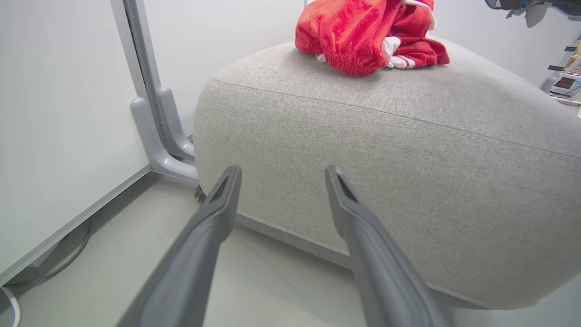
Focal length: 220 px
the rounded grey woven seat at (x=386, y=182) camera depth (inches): 9.8
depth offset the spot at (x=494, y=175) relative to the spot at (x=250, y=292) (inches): -7.3
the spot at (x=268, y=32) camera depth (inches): 38.0
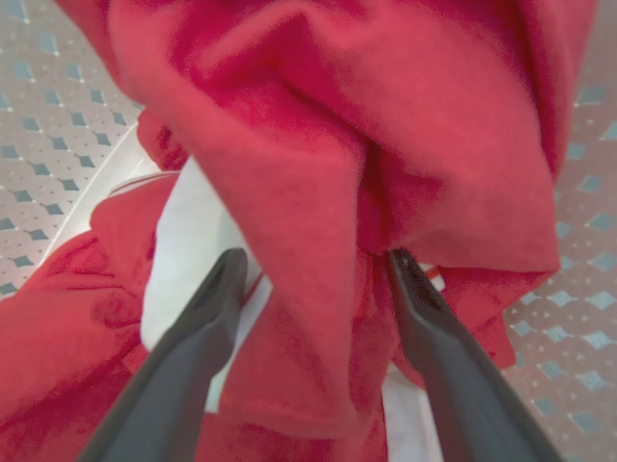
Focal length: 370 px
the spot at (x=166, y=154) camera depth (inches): 6.5
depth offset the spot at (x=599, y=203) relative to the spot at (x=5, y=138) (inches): -1.2
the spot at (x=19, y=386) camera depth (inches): 4.8
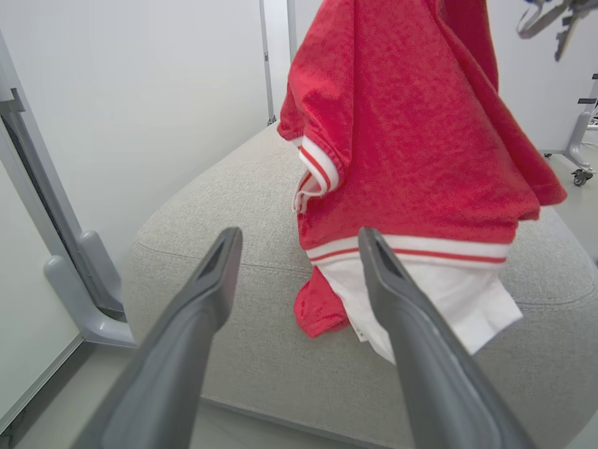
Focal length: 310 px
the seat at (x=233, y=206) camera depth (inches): 15.0
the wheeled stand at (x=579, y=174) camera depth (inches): 46.0
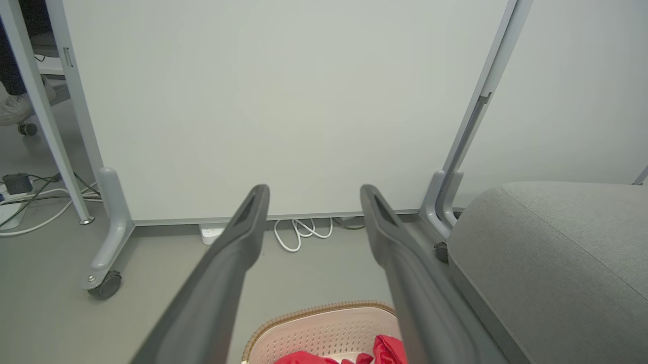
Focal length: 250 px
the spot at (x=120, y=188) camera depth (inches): 24.2
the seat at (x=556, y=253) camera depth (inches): 16.3
